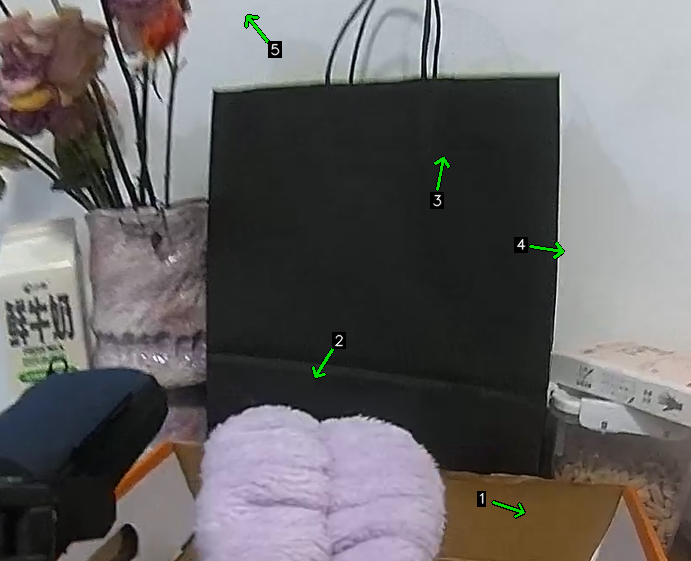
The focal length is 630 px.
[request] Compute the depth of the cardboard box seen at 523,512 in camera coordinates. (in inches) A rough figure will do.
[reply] Roughly 15 inches from the viewpoint.
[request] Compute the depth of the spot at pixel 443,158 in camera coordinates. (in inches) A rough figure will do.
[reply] Around 15 inches.
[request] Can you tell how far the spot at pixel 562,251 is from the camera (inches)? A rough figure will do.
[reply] Roughly 19 inches from the viewpoint.
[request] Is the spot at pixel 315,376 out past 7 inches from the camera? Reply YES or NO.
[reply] YES
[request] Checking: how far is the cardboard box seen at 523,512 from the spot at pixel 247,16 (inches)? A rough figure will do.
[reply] Just about 19 inches.
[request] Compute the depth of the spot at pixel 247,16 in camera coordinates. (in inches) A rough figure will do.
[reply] Approximately 22 inches.
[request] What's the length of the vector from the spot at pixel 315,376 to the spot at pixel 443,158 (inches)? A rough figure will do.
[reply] Close to 7 inches.
